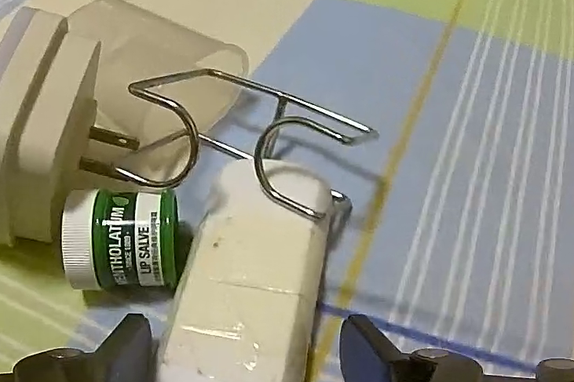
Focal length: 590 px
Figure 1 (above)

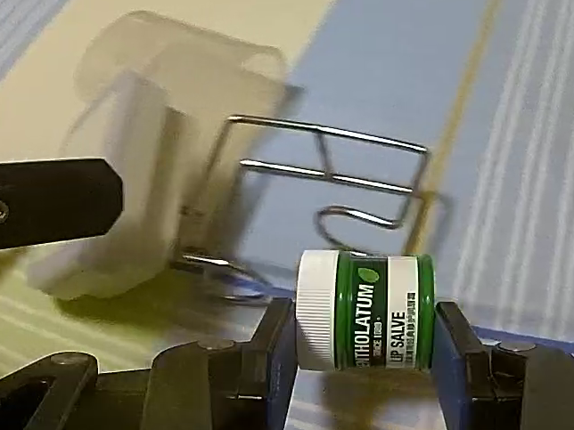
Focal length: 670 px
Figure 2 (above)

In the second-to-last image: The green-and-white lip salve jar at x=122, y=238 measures 0.033 meters across.
